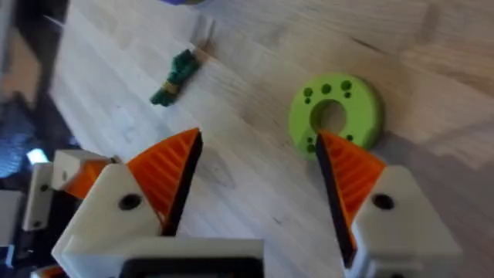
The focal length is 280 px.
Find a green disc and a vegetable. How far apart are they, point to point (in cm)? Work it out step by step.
Green disc: at (335, 114), depth ~ 29.0 cm
Vegetable: at (177, 77), depth ~ 42.7 cm
Gap across the image ~ 20.9 cm
Depth gap = 42.7 - 29.0 = 13.7 cm
Distance = sqrt(gap across the image**2 + depth gap**2) = sqrt(20.9**2 + 13.7**2) = 25.0 cm
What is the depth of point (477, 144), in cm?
22.1
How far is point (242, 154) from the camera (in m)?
0.371
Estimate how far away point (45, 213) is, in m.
0.298
